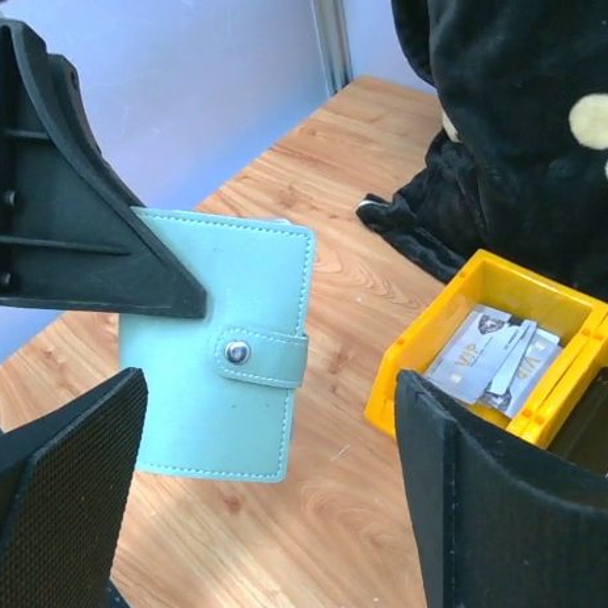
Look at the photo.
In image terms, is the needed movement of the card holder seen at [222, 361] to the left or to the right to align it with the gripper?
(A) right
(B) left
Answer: A
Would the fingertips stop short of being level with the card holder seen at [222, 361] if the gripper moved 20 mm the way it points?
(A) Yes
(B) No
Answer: A
